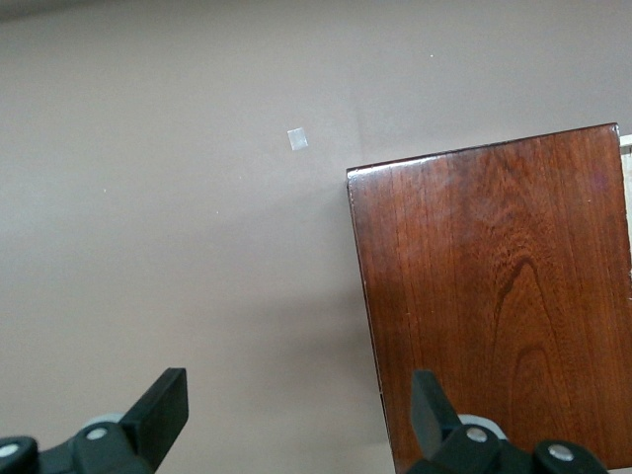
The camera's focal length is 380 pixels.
Could you estimate how far pixel (381, 452) is from the camera? Tell me briefly.
Pixel (381, 452) appears at a camera distance of 61.5 cm.
Depth to pixel (389, 386), please. Tell me briefly.
The z-distance from the camera to pixel (389, 386) is 38.4 cm.
Determine whether pixel (269, 274) is positioned farther from the camera than pixel (504, 329).
yes
